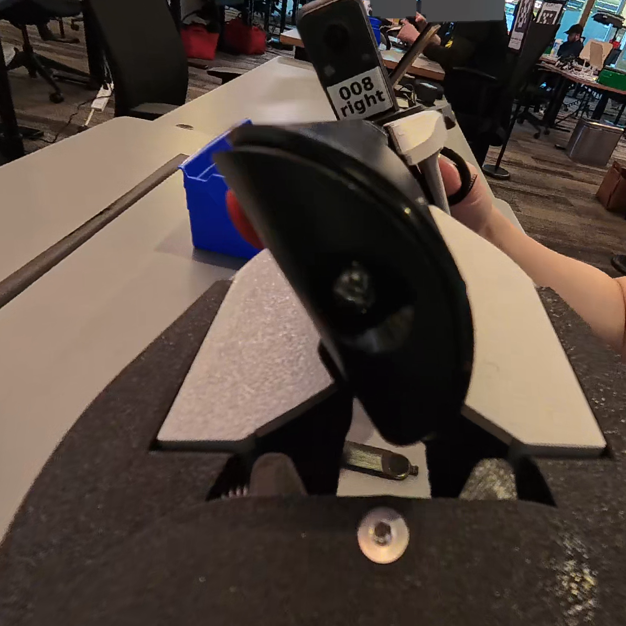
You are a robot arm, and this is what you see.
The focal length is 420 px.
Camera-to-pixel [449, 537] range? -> 53 mm
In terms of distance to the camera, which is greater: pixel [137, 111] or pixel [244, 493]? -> pixel [137, 111]
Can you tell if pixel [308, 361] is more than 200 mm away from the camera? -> no
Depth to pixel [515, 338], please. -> 77 mm
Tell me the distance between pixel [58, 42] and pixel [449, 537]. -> 4975 mm
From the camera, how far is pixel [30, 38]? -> 3777 mm
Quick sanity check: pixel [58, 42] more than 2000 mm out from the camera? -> yes
